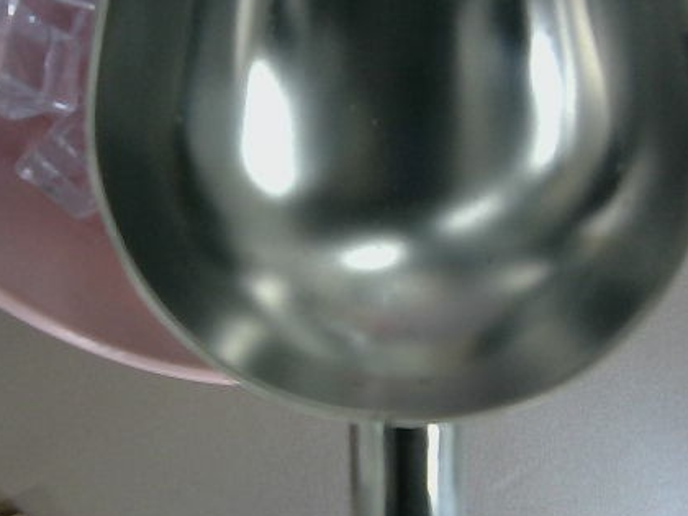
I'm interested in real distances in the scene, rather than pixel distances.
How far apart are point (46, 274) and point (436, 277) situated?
0.297 feet

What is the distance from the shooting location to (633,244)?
0.13 metres

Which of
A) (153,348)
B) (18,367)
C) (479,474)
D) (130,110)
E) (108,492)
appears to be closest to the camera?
(130,110)

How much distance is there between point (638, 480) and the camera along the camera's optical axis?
0.34 metres

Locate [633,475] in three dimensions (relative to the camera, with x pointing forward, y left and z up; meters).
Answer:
(0.339, -0.127, -0.095)

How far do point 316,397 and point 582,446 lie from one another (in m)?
0.24

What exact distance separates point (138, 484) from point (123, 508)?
1.3 centimetres

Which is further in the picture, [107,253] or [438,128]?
[107,253]

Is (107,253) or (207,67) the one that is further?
(107,253)

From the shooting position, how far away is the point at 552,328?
5.15 inches

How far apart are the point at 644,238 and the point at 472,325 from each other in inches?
1.32

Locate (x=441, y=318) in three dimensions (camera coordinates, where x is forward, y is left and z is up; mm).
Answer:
(131, -17, -10)

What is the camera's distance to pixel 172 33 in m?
0.12

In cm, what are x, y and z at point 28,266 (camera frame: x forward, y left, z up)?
(16.7, 7.0, -0.2)

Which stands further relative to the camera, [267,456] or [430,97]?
[267,456]

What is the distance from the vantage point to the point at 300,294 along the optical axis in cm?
12.9

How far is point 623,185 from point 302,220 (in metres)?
0.06

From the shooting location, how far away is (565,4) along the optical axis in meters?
0.13

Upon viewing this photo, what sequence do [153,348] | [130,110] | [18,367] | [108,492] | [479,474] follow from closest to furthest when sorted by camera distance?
[130,110], [153,348], [18,367], [108,492], [479,474]

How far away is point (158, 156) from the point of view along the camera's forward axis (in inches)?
4.81

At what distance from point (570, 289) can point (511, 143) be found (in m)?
0.03

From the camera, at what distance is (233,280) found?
126 mm

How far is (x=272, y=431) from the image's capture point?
29.7 cm
